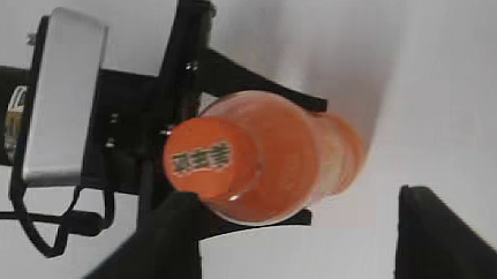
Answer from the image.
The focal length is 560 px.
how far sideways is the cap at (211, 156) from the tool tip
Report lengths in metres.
Left by 0.029 m.

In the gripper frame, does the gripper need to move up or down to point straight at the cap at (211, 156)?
Down.

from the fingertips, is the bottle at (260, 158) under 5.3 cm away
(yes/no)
No.

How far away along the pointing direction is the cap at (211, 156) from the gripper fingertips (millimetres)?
74 mm.

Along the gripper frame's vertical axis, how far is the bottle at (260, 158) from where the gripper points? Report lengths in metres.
Down by 0.030 m.

